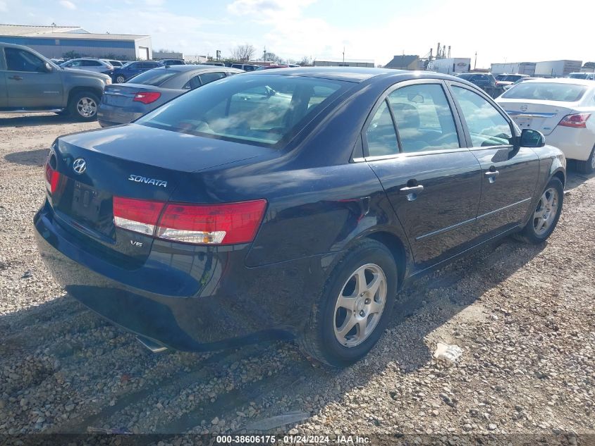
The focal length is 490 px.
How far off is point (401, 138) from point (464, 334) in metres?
1.42

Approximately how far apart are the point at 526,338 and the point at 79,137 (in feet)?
10.3

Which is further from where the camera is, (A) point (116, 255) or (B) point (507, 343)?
(B) point (507, 343)

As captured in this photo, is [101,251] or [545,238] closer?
[101,251]

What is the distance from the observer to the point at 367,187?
2.70 m

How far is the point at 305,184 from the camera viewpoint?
2.43 m

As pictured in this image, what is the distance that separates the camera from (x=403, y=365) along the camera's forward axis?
3004 mm

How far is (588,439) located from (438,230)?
1.45 m

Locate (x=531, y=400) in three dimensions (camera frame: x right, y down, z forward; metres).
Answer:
(1.31, 0.99, 2.76)

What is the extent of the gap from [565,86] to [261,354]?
331 inches

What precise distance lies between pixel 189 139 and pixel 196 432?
1.50 metres

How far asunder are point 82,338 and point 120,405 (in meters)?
0.67

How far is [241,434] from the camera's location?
7.84ft

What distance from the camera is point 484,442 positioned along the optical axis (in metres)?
2.45

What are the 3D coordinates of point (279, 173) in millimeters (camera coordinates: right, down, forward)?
(-87, -238, 2379)

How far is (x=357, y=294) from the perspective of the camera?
113 inches

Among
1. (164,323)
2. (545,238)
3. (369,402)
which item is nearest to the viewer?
(164,323)

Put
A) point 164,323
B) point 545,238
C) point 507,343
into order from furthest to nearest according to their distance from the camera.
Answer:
point 545,238 > point 507,343 > point 164,323

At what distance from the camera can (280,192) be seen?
2.32 m

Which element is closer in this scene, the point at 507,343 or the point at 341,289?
the point at 341,289

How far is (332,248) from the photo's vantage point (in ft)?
8.32

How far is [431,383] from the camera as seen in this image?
2852mm

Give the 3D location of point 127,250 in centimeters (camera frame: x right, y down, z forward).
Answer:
(-79, 13, 228)
